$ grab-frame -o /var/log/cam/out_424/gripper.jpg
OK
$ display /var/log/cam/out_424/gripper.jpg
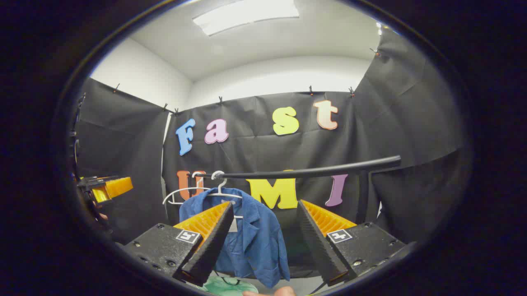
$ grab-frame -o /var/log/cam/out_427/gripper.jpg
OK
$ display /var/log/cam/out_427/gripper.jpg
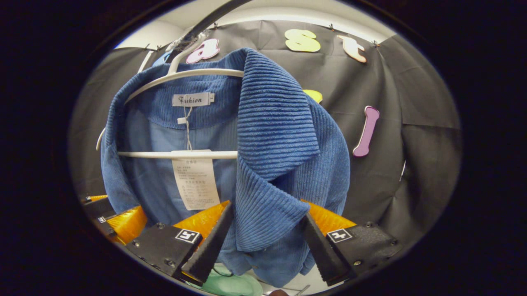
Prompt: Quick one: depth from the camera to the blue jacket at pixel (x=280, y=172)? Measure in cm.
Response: About 9.3 centimeters

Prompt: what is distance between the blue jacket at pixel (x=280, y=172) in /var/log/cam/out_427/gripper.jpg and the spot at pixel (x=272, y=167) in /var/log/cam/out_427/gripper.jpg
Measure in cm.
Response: About 0.7 centimeters

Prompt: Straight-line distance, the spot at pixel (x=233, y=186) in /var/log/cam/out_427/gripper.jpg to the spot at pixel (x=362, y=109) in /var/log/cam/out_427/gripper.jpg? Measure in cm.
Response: About 69.5 centimeters

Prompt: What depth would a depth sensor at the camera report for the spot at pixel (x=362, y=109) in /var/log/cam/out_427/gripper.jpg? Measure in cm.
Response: About 50.1 centimeters

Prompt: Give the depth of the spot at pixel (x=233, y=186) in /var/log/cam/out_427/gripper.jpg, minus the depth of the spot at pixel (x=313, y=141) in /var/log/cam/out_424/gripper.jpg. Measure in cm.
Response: -74.7 centimeters

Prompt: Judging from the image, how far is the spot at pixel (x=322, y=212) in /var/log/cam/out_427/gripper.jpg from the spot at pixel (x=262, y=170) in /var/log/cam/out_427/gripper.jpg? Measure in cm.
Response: About 7.0 centimeters

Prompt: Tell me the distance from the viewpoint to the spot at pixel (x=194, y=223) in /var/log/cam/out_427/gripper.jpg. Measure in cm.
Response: About 8.4 centimeters

